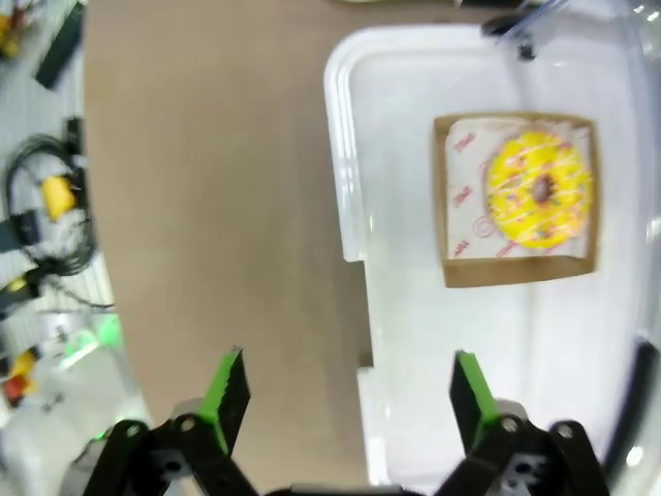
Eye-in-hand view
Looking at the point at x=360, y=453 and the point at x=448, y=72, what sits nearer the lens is the point at x=448, y=72.
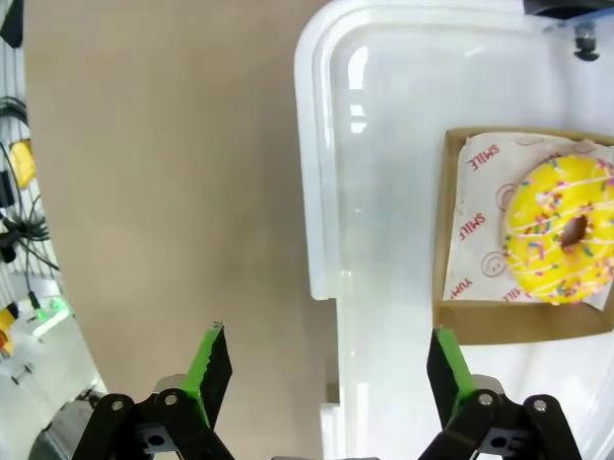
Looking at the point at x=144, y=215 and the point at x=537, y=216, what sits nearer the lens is the point at x=537, y=216.
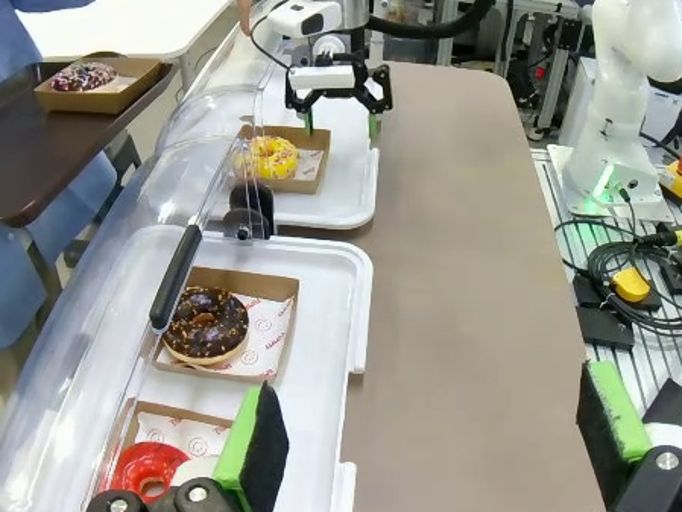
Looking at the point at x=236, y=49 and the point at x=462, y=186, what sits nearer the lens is the point at x=236, y=49.
